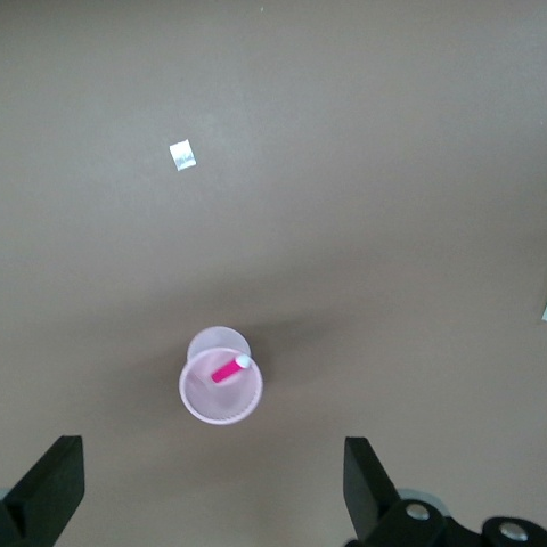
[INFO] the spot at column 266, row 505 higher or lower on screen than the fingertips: Lower.
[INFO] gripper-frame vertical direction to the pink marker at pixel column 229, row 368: Down.
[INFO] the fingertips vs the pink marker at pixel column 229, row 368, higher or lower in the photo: Lower.
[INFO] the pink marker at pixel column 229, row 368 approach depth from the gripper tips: 13 in.
